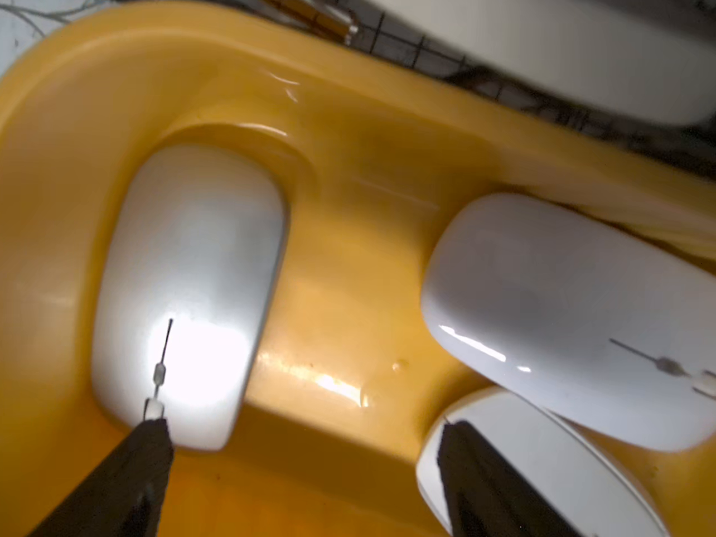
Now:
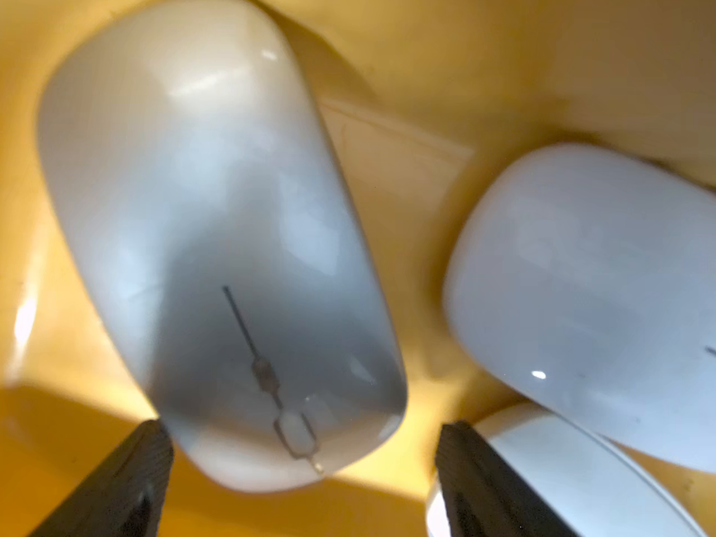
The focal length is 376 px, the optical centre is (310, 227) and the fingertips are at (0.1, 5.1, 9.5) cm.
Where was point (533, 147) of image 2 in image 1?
[481, 194]
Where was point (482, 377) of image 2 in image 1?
[458, 365]
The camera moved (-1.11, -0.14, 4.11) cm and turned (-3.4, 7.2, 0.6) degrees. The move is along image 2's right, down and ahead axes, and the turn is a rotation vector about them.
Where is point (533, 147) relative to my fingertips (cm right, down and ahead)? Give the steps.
In image 1: (481, 194)
Lens distortion: small
Without the rotation = (481, 194) rotated by (3.4, -7.2, -0.6) degrees = (427, 172)
Disparity in x = 427 - 533 = -106 px
Pixels from centre = 427 - 310 = 117 px
Depth = (focal length * move right - pixels from centre * move ahead) / disparity = (376 * (-1.11) - 117 * 4.11) / (-106) = (-417.36 - 480.87) / (-106) = -898.23 / (-106) = 8.5 cm
Right of the camera = (x - centre x) * depth / focal length = (533 - 310) * 8.5 / 376 = 5.0 cm
Down from the camera = (y - centre y) * depth / focal length = (147 - 227) * 8.5 / 376 = -1.8 cm
From the fingertips = (right, down, depth) - fingertips = (5.0, -1.8, 8.5) - (0.1, 5.1, 9.5) = (4.9, -6.9, -1.0) cm
Between the fingers? no
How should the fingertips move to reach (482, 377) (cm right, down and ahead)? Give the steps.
In image 1: (458, 365)
Lens distortion: small
Without the rotation = (458, 365) rotated by (3.4, -7.2, -0.6) degrees = (405, 334)
Disparity in x = 405 - 482 = -77 px
Pixels from centre = 405 - 310 = 95 px
Depth = (focal length * move right - pixels from centre * move ahead) / disparity = (376 * (-1.11) - 95 * 4.11) / (-77) = (-417.36 - 390.45) / (-77) = -807.81 / (-77) = 10.5 cm
Right of the camera ~ 4.8 cm
Down from the camera ~ 3.9 cm
From the fingertips = (right, down, depth) - fingertips = (4.8, 3.9, 10.5) - (0.1, 5.1, 9.5) = (4.7, -1.2, 1.0) cm
Between the fingers? maybe
